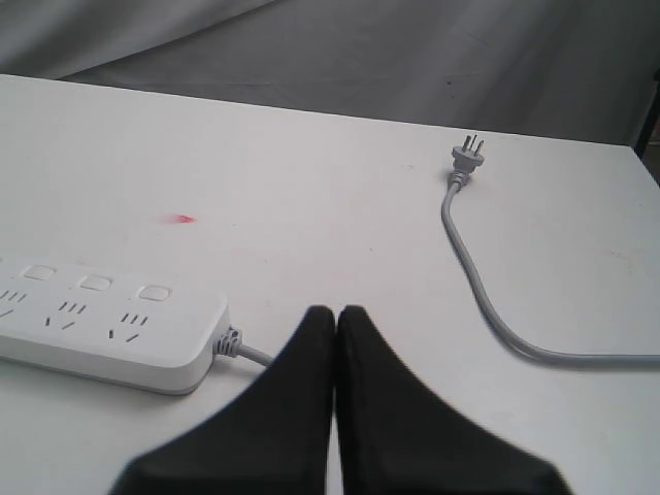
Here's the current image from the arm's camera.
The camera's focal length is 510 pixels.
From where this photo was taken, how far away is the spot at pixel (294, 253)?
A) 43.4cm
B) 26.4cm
A

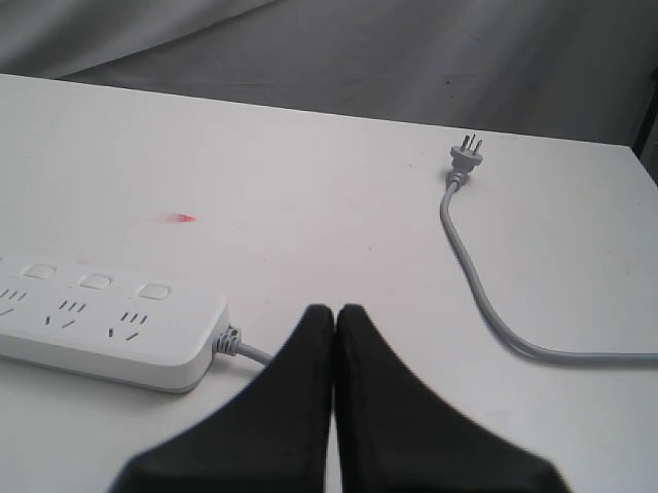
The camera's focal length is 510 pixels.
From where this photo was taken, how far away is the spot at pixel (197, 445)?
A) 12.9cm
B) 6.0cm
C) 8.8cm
B

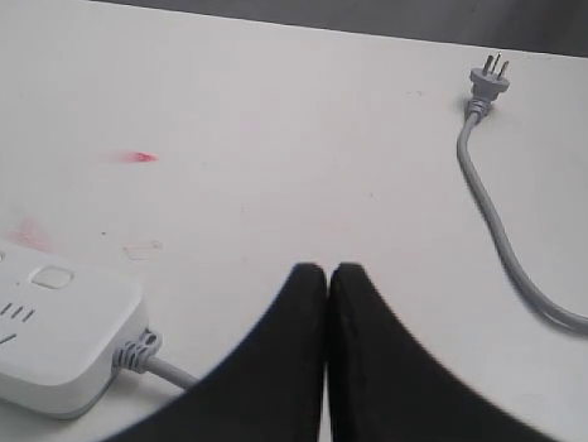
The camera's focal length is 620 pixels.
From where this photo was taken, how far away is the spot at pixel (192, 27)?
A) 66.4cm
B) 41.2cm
A

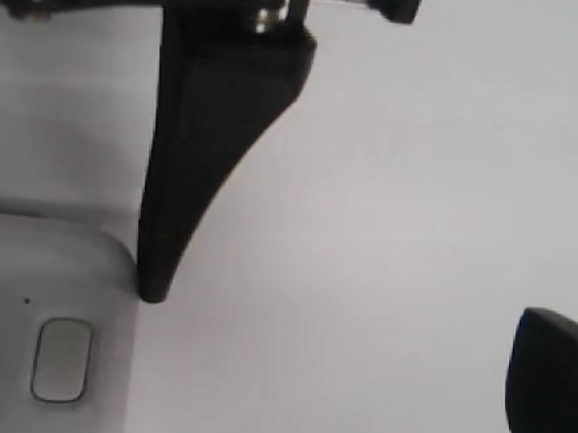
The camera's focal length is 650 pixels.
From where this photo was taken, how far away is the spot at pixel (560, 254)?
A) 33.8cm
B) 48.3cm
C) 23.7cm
C

